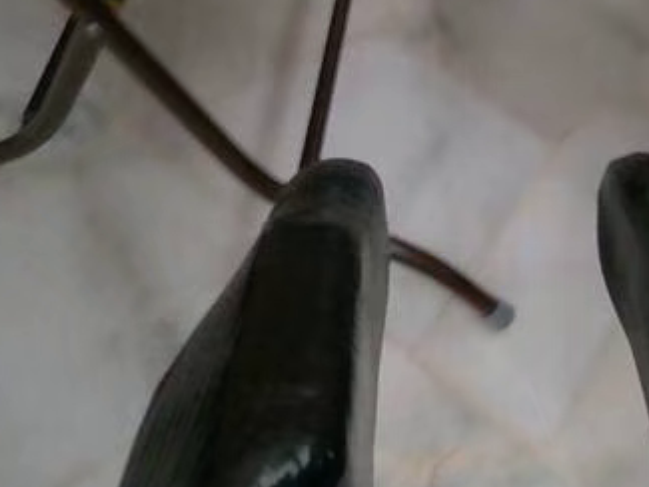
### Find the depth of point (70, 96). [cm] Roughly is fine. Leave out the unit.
76

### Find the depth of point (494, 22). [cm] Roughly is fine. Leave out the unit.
91

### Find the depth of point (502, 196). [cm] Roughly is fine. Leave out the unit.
82

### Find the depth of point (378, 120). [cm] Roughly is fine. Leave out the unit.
86

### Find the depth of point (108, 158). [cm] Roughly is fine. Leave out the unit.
86

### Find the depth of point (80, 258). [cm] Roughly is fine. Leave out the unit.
83

